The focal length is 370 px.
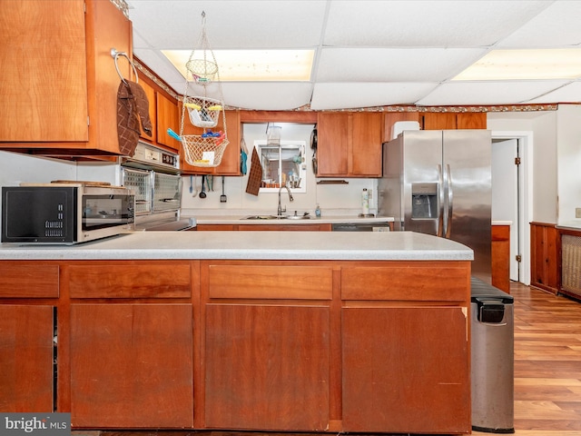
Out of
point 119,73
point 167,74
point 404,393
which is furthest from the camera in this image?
point 167,74

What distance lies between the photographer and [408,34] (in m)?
2.39

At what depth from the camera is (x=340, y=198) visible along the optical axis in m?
4.49

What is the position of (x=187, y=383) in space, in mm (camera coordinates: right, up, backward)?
(-444, -714, -1582)

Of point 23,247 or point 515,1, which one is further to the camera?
point 515,1

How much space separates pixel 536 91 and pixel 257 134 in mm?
2955

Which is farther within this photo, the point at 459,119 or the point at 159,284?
the point at 459,119

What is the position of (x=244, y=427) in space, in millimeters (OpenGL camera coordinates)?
(-198, -904, -1587)

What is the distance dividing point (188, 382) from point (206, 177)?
310 centimetres

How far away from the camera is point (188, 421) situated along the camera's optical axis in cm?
158

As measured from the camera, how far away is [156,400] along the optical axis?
1581 mm

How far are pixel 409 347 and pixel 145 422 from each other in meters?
1.18

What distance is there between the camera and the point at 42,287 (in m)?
1.57

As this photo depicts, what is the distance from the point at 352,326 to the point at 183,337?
72 cm

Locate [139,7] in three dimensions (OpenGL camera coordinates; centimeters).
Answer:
(-85, 118, -207)

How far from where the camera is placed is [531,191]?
4.54m

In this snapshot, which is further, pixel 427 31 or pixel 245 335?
pixel 427 31

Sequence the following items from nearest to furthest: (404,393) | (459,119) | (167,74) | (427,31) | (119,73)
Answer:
(404,393)
(119,73)
(427,31)
(167,74)
(459,119)

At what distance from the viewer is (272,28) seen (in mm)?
2344

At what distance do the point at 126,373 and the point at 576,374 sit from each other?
255 cm

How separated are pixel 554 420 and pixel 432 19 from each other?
88.3 inches

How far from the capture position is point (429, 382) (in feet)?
5.08

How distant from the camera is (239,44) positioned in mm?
2594
